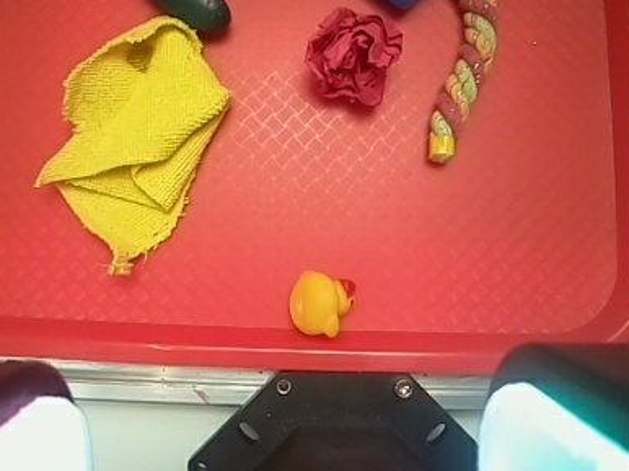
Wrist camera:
Input: I'd like to know the width of the yellow duck near column 321, row 302. Answer in m. Use a full sentence.
Output: The estimated width of the yellow duck near column 321, row 302 is 0.029 m.
Input: what depth is the yellow duck near column 321, row 302 at
Answer in m. Use a full sentence.
Output: The depth at the yellow duck near column 321, row 302 is 0.265 m.
